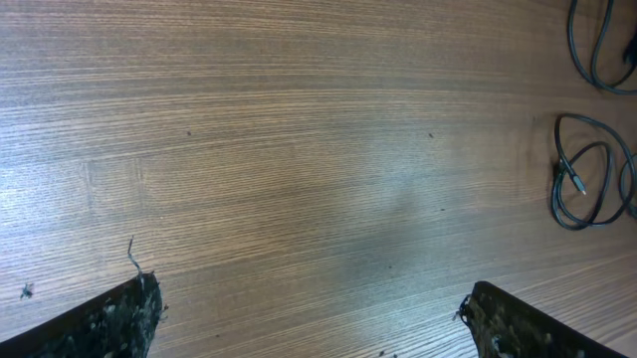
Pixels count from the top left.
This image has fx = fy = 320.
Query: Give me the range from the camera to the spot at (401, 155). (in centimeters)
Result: Close to 35.8cm.
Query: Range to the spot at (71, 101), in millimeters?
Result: Maybe 246mm.
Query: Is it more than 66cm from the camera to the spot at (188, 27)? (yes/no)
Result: No
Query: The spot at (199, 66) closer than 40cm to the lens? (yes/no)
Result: Yes
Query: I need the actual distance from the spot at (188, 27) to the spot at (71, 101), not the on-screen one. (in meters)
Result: My estimate is 0.110m.
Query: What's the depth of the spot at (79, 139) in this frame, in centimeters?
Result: It's about 24.9cm away.
